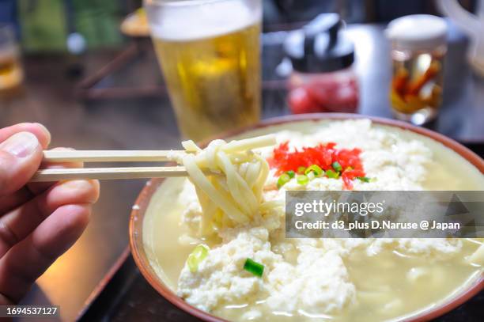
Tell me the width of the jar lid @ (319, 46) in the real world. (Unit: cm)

About 6.0 cm, judging by the image.

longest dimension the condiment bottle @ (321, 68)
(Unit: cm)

Around 8.6 cm long.

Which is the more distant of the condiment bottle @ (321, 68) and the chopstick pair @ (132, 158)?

The condiment bottle is farther.

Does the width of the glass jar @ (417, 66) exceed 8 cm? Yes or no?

no

